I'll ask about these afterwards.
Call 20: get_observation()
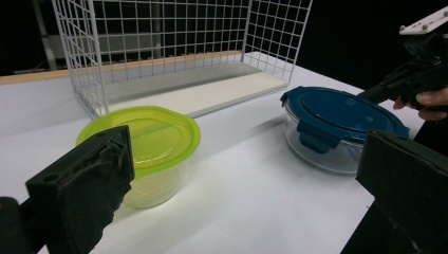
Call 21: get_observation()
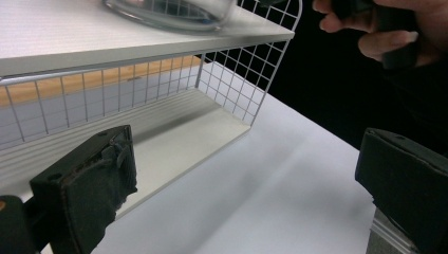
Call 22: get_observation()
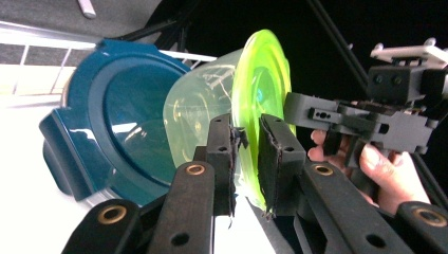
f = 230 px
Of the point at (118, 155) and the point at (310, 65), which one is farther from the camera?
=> the point at (310, 65)
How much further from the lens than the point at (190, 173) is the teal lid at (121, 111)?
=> 0.082 metres
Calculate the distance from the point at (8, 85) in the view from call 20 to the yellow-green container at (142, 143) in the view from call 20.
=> 0.354 metres
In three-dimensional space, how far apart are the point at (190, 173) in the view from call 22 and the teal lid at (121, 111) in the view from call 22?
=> 0.103 metres
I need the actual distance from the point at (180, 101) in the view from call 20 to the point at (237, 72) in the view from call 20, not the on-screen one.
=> 0.203 metres
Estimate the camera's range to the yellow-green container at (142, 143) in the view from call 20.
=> 0.203 metres
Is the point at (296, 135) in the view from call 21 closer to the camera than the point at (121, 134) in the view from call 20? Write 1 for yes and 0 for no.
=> 0
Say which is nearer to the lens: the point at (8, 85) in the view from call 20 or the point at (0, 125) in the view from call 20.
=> the point at (0, 125) in the view from call 20
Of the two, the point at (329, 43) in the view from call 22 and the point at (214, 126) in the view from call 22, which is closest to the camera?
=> the point at (214, 126) in the view from call 22
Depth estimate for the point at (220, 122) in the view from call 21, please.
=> 0.430 metres
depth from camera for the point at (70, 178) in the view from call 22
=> 0.119 metres
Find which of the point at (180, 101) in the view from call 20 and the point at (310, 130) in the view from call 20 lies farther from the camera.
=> the point at (180, 101) in the view from call 20
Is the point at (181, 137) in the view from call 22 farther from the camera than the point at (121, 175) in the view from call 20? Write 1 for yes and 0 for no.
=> 1
